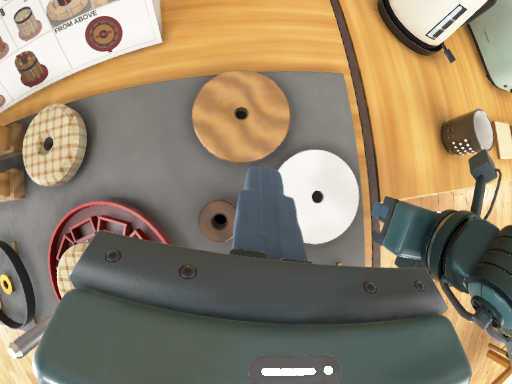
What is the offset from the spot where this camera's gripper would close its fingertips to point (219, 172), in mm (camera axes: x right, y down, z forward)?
(-54, -21, 184)

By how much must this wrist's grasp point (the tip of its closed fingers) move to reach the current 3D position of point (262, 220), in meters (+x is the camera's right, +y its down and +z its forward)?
(-0.001, 0.018, -0.050)

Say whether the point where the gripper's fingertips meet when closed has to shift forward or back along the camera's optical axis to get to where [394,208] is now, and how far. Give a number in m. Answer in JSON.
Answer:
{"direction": "forward", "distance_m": 0.055}

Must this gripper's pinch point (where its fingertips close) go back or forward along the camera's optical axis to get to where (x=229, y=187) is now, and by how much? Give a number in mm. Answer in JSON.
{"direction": "forward", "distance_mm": 185}

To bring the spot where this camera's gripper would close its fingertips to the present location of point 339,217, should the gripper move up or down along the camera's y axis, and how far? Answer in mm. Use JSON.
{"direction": "down", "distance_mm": 43}

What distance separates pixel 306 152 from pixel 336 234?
0.407 feet

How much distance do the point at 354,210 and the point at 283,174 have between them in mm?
119

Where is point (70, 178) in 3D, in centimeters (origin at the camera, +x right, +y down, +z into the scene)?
(-28.2, -2.1, 30.2)

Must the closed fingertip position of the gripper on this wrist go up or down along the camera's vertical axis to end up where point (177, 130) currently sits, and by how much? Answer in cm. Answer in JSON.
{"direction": "up", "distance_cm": 8.1}

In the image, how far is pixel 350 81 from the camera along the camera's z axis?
370mm

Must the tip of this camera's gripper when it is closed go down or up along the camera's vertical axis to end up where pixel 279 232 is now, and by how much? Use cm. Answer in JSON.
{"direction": "down", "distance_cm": 2.2}

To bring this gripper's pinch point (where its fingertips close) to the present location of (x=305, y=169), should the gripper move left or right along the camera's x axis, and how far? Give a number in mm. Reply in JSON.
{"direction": "right", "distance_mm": 64}

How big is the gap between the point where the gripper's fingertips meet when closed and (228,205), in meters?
0.147

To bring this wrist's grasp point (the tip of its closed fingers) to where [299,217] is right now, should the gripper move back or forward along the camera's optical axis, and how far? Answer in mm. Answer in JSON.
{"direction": "forward", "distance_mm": 180}

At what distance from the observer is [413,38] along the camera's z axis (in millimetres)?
362

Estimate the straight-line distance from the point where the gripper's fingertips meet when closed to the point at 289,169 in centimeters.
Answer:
18.5

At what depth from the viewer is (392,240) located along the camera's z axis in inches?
7.69

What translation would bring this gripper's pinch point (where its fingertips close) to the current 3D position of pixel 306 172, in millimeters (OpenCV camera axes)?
(65, -21, 182)

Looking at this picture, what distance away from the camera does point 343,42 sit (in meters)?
0.371

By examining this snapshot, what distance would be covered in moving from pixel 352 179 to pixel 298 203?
9.0 centimetres
